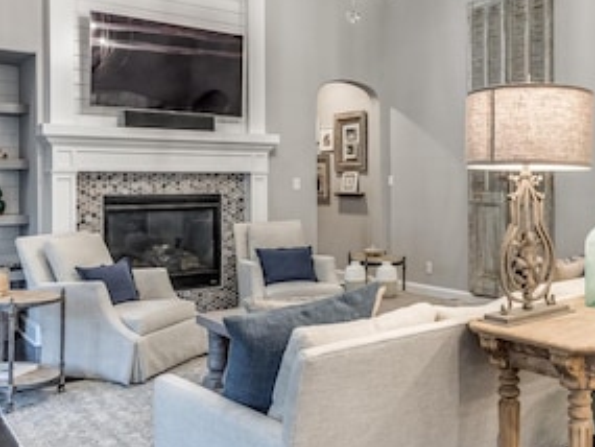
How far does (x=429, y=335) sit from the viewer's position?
2.16m

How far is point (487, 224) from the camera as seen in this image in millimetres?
6463

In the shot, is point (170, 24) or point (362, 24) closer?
point (170, 24)

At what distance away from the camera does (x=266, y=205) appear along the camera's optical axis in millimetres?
6738

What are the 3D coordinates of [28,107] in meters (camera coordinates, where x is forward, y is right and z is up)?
(5.76, -2.18, 0.97)

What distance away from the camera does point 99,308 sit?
14.7 feet

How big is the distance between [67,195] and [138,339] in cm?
179

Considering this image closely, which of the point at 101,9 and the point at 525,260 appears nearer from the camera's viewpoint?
the point at 525,260

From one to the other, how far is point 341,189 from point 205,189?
2.76 m

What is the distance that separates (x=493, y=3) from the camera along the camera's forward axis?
617cm

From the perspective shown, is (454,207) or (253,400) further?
(454,207)

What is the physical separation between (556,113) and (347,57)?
18.0ft

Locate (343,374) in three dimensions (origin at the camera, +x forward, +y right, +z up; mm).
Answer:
(1948, 139, -429)

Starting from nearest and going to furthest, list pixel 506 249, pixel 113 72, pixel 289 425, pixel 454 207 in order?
pixel 289 425 → pixel 506 249 → pixel 113 72 → pixel 454 207

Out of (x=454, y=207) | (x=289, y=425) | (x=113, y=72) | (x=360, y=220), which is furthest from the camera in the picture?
(x=360, y=220)

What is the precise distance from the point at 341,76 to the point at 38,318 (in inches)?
159

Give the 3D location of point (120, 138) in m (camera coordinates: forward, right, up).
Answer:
(5.83, -1.47, 0.73)

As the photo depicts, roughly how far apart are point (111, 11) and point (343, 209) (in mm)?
4009

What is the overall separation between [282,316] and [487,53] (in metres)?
4.87

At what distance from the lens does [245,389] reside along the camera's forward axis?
7.23 feet

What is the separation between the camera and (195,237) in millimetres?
6514

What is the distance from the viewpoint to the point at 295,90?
6965mm

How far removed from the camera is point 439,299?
701 cm
